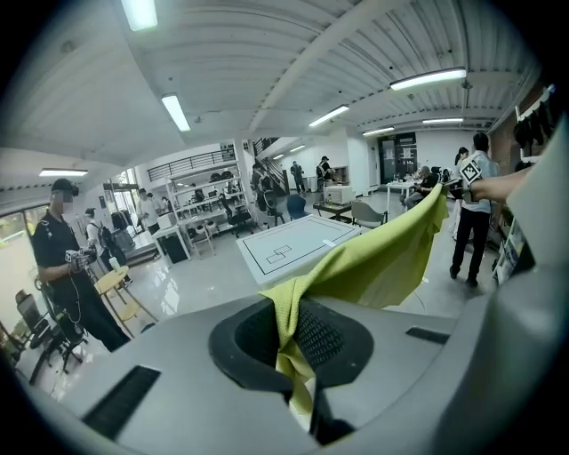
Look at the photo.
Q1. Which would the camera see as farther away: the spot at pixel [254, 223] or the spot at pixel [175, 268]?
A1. spot at pixel [254, 223]

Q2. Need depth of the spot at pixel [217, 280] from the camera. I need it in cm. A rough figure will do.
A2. 243

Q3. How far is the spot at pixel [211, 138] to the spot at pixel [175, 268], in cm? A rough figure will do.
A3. 466

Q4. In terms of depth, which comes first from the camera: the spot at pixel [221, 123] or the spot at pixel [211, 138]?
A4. spot at pixel [221, 123]

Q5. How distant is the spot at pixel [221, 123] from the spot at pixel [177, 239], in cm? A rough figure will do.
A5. 390

